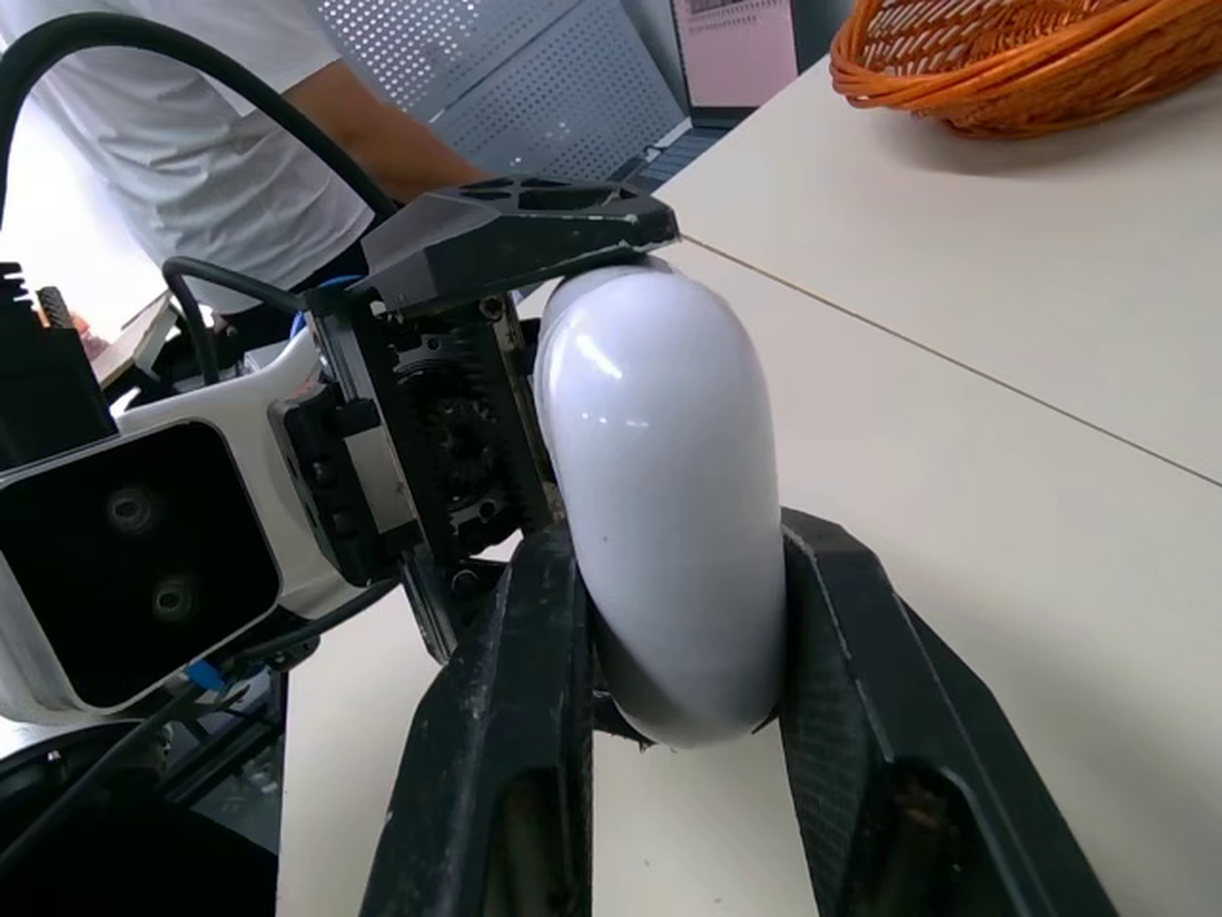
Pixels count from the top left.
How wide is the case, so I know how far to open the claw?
0.8 inches.
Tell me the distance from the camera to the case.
2.7 inches.
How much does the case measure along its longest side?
2.3 inches.
